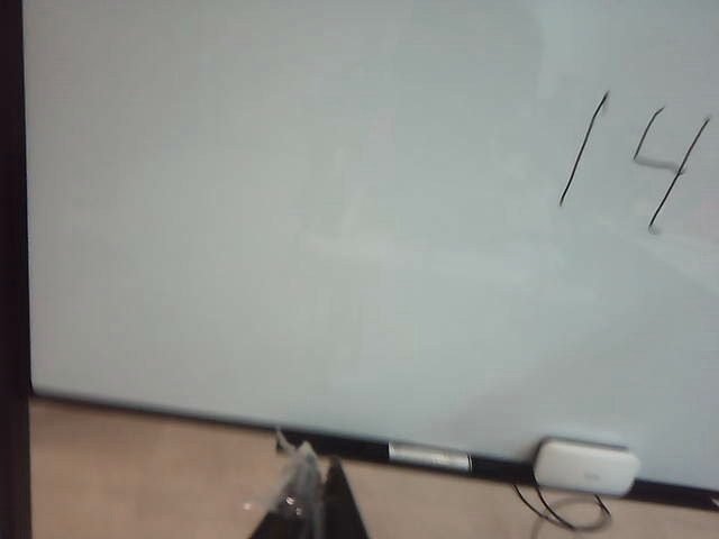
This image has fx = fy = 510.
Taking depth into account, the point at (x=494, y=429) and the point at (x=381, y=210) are 12.7 inches apart.
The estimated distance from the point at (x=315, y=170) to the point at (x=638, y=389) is 18.7 inches.
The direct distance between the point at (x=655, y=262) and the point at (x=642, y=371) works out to 5.6 inches.
